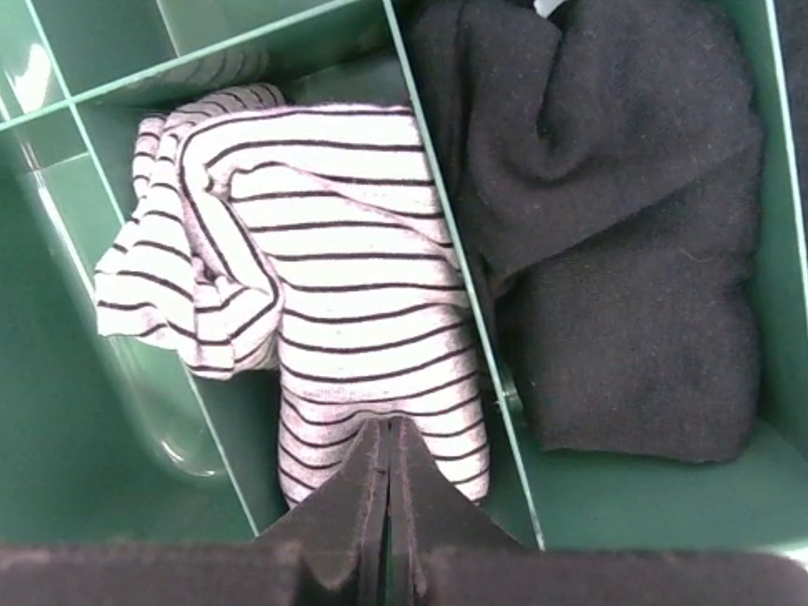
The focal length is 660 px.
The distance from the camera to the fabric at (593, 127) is 11.9 cm.
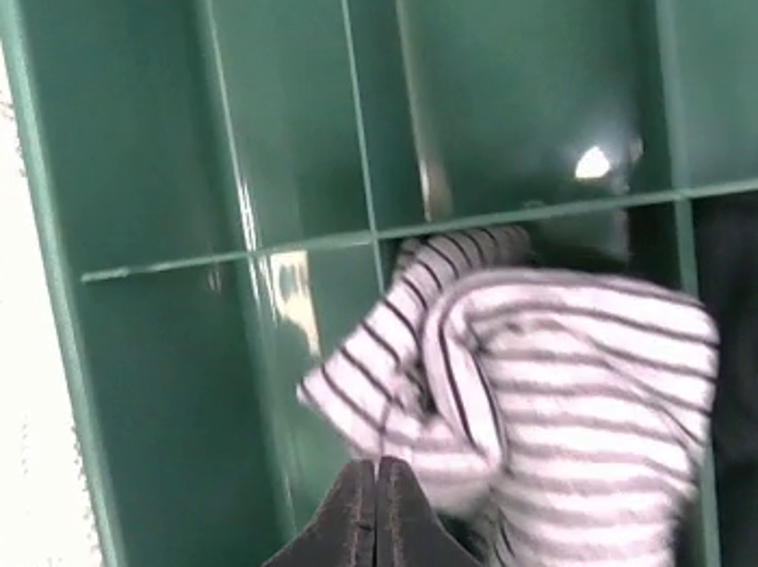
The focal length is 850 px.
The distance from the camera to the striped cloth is 15.9 cm.
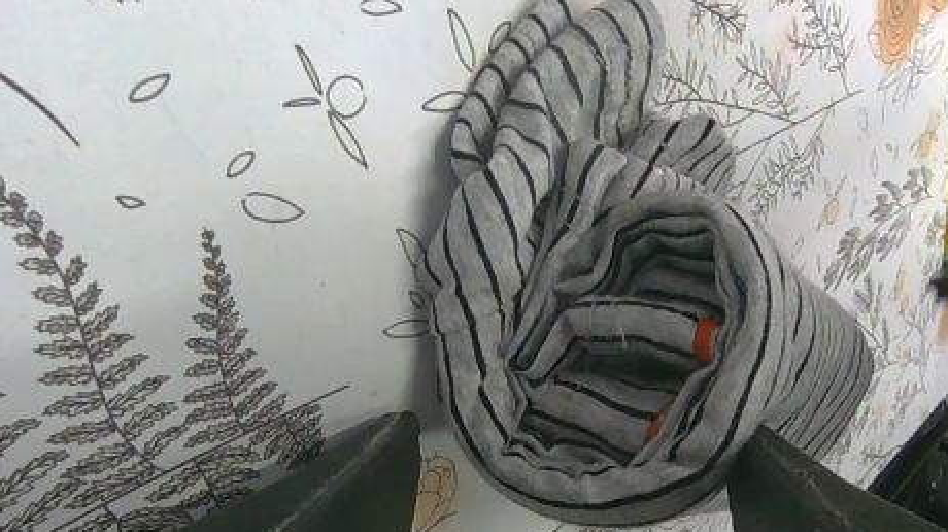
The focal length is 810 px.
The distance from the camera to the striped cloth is 14.1 cm.
